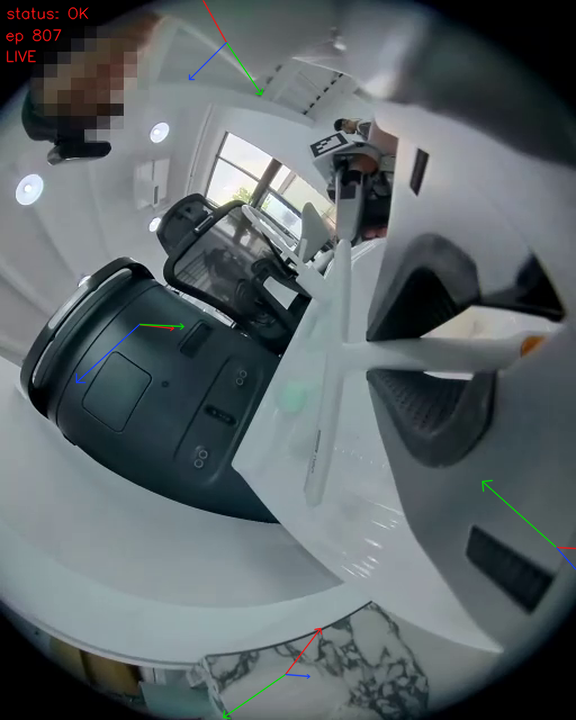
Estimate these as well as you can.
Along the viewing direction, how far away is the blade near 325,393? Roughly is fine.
0.13 meters
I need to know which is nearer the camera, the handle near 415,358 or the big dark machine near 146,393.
The handle
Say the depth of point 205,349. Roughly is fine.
0.43 meters
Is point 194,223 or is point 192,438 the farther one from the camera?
Point 194,223
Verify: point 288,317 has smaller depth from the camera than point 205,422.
No
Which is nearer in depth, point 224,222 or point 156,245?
Point 224,222
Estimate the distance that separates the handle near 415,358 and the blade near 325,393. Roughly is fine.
0.07 meters
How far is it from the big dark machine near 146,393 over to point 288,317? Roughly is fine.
0.61 meters
